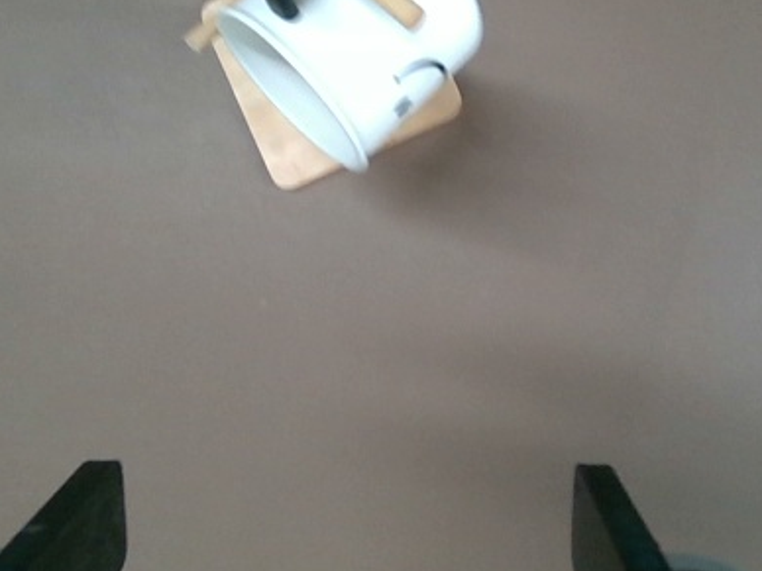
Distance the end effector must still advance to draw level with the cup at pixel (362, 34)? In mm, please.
Looks like 158 millimeters.

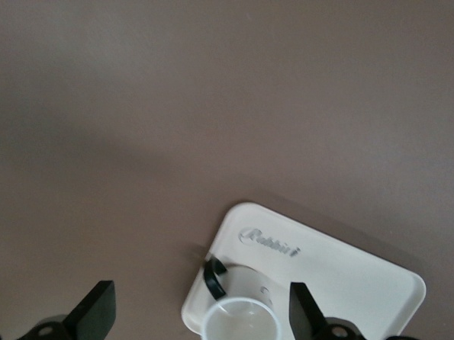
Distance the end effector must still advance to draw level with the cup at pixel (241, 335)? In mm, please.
Looks like 221 millimeters.

